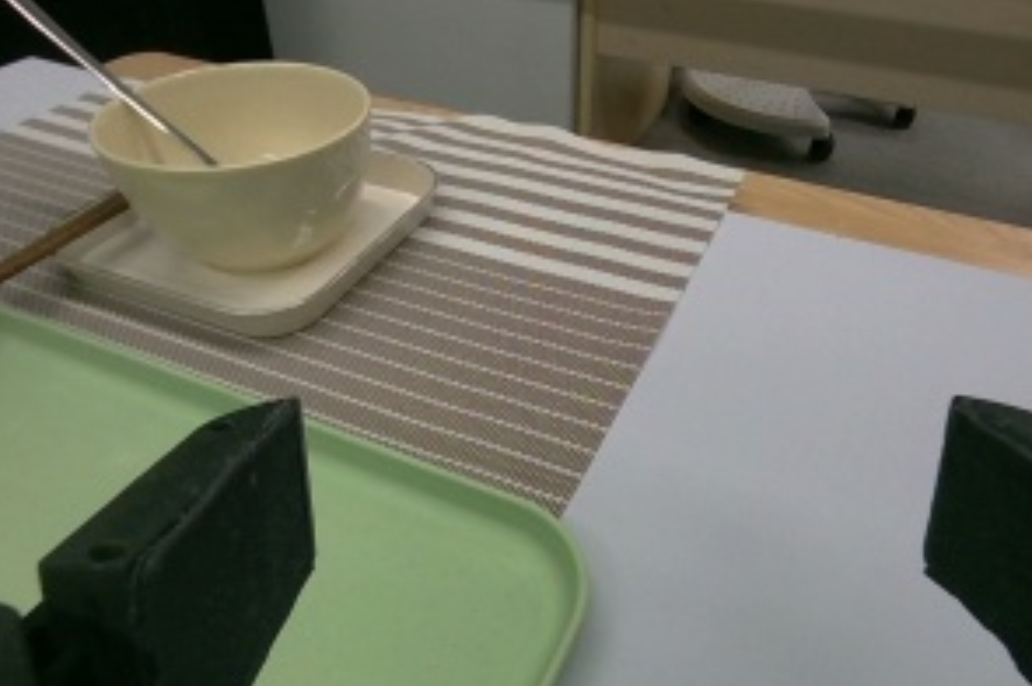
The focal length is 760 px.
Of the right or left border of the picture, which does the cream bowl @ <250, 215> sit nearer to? left
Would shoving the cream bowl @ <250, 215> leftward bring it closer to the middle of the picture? no
